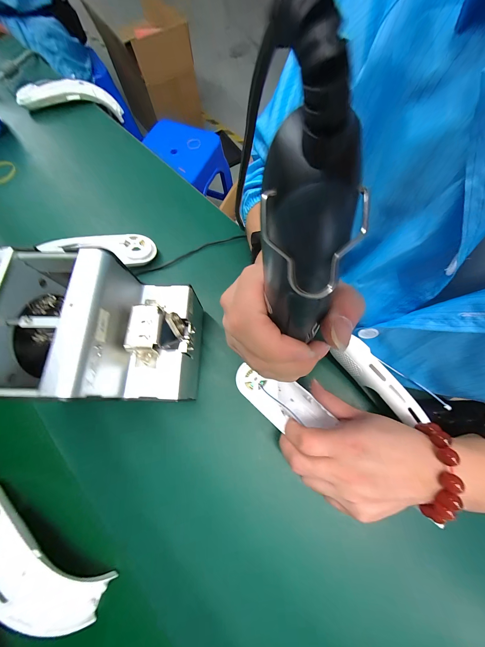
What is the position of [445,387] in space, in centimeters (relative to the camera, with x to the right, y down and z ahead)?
(20.5, 6.5, 22.6)

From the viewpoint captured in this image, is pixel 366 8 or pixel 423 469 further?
pixel 423 469

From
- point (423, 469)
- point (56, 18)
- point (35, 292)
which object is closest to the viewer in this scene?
point (423, 469)

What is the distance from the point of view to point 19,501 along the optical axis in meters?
0.267

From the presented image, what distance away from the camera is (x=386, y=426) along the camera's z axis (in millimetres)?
206

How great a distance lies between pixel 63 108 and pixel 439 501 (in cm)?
86.2

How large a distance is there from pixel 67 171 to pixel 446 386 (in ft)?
2.305

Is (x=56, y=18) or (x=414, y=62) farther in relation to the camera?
(x=56, y=18)

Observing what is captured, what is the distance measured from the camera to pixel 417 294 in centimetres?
20.7

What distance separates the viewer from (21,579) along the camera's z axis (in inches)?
8.66

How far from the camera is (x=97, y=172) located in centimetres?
46.1

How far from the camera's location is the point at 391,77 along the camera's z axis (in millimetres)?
144

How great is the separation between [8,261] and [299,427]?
0.295 meters

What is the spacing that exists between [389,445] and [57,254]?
0.332 meters

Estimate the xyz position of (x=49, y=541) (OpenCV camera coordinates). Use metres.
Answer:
(-0.213, 0.241, 0.248)

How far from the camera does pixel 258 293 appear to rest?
0.122 m

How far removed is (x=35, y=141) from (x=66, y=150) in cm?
7.8

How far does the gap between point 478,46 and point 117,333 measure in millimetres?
317

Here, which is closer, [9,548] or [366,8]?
[366,8]

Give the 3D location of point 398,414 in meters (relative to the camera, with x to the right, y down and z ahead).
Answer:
(0.168, 0.098, 0.243)

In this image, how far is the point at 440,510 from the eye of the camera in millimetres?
186

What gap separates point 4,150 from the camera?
0.448 meters

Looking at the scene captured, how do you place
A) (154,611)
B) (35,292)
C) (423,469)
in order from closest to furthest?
(423,469) → (35,292) → (154,611)
